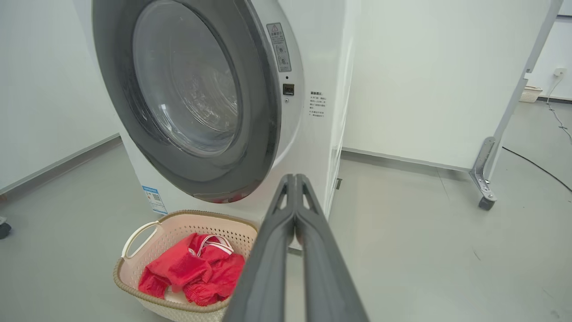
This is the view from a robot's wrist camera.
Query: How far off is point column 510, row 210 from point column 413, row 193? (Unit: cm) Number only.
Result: 34
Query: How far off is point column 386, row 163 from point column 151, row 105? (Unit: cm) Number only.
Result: 98
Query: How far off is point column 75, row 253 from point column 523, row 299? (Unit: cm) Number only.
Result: 121
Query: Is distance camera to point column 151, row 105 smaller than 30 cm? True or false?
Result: False
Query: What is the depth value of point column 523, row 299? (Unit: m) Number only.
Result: 0.50
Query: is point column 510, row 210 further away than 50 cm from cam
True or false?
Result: True
